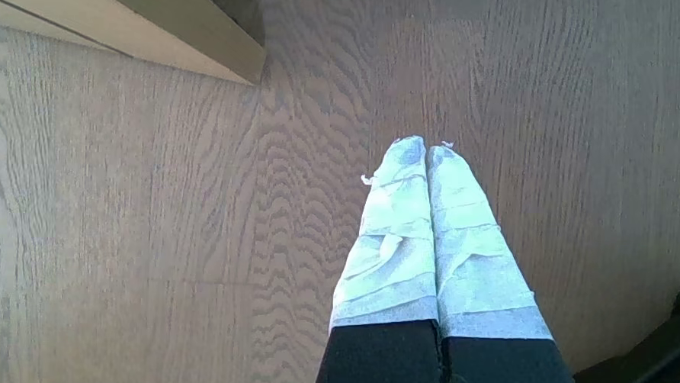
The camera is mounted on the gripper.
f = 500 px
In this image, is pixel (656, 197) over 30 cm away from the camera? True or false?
True.
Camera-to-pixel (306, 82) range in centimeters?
About 59.6 cm.
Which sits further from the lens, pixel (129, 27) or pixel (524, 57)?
Pixel (524, 57).
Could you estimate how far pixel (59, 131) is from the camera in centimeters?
About 61.8 cm.
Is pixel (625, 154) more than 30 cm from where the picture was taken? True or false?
True.
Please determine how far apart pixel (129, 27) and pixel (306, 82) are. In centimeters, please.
About 24.0 cm.
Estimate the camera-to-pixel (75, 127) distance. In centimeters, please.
About 61.6 cm.
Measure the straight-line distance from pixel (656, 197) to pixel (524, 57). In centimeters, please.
About 22.8 cm.
